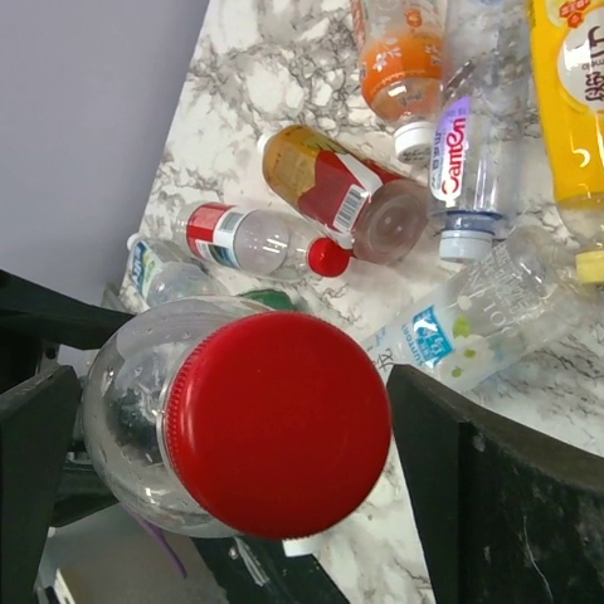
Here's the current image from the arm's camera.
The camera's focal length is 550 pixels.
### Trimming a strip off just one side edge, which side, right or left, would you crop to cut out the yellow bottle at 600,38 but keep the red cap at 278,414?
right

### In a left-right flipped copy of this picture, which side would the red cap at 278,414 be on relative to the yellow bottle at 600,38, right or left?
right

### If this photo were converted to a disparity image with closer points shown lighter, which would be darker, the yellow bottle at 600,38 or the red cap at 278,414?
the yellow bottle

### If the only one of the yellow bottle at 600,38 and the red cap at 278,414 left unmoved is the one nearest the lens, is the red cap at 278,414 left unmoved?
yes

